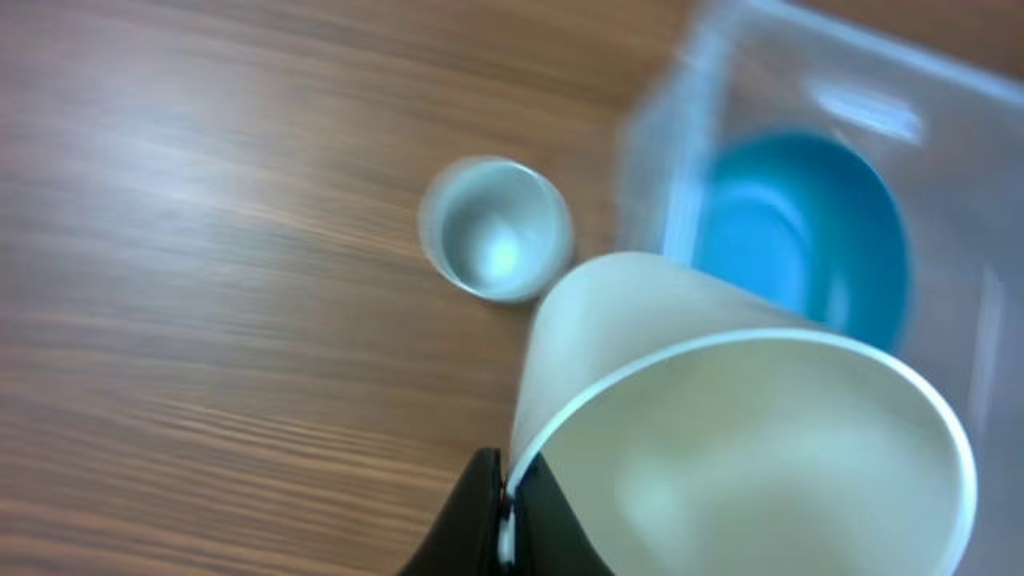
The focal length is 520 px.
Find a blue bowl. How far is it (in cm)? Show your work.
Pixel: (802, 237)
Opposite edges: (710, 181), (910, 268)
Apparent size = √((910 − 710)² + (268 − 181)²) = 218 px
Real size ≈ 15.5 cm
Distance = focal length × real size ÷ apparent size = 520 × 15.5 ÷ 218 = 37.0 cm
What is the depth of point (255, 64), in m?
0.340
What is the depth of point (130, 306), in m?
0.322
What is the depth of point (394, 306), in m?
0.355
